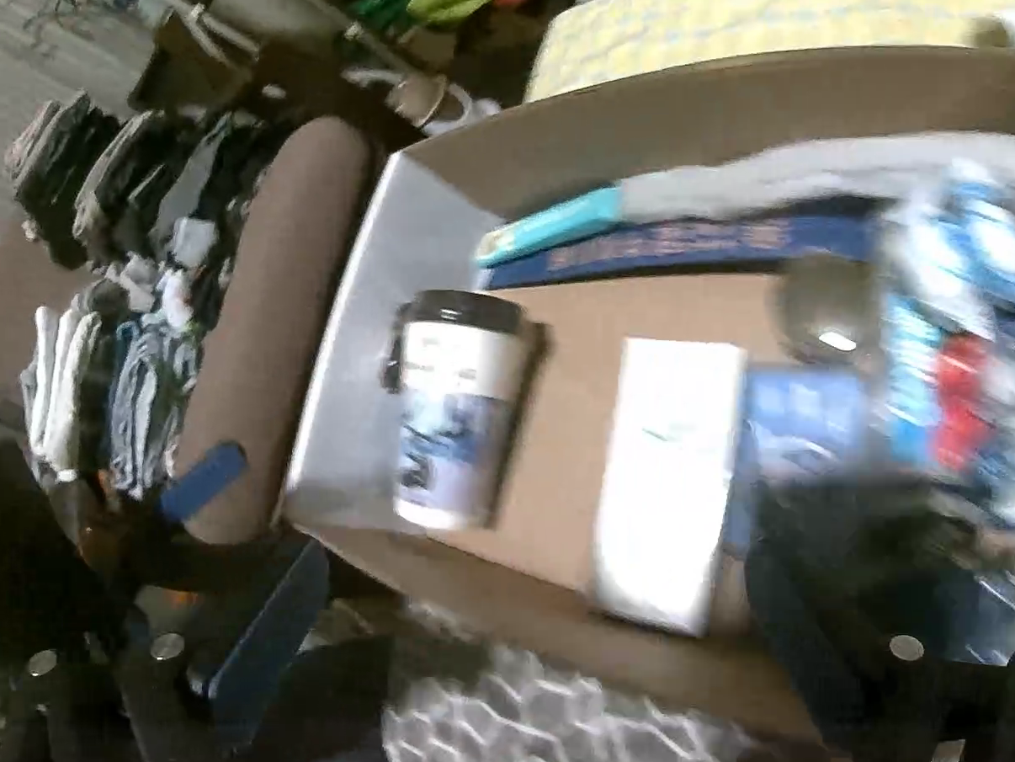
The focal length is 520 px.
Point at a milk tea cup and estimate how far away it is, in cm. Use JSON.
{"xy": [456, 402], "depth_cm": 28.8}
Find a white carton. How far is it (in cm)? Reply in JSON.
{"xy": [666, 486], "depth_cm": 22.1}
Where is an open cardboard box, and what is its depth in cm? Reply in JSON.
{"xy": [717, 73], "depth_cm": 19.4}
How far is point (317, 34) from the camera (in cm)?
113.5
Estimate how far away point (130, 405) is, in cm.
60.9
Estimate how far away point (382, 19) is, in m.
1.208
